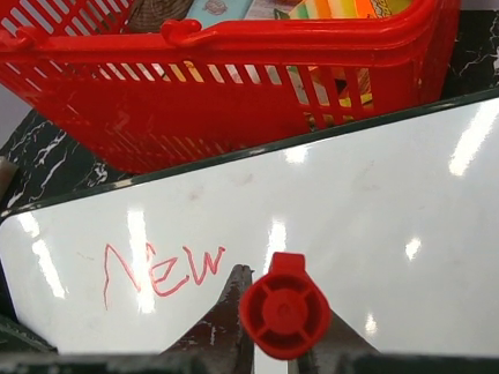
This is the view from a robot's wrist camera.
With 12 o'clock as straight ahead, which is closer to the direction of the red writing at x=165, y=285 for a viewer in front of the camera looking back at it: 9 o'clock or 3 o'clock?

3 o'clock

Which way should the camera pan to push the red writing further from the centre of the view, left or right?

right

